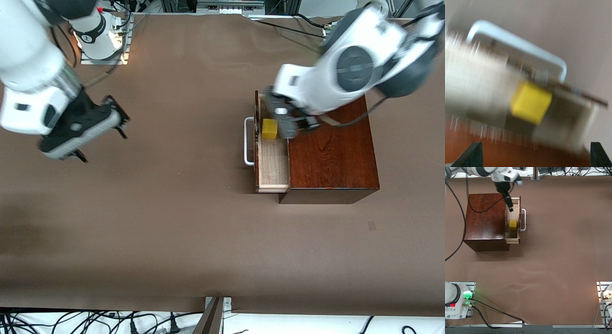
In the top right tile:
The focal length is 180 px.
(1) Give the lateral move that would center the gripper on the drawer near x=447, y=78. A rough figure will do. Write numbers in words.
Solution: Fourteen centimetres to the left.
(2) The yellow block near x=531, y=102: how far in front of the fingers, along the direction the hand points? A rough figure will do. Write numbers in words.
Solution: Thirteen centimetres.
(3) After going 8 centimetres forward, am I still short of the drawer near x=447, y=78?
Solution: Yes.
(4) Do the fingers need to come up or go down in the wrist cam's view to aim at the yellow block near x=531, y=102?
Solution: Up.
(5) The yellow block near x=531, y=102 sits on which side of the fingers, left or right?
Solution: Left.
